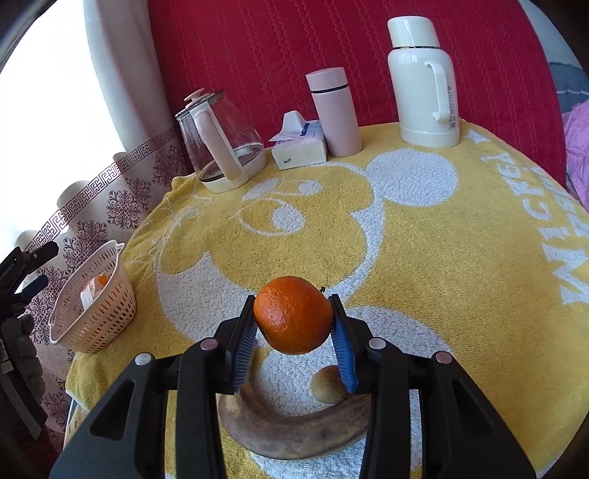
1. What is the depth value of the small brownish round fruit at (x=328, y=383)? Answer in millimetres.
~111 millimetres.
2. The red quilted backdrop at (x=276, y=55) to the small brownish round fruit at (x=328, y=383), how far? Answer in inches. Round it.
~34 inches.
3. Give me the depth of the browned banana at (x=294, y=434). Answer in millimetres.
~91 millimetres.
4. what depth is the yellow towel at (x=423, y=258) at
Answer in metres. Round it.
~0.18 metres.
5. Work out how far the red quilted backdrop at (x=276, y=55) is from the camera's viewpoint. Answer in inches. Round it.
~23 inches.
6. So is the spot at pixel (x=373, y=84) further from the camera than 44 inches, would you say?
Nope.
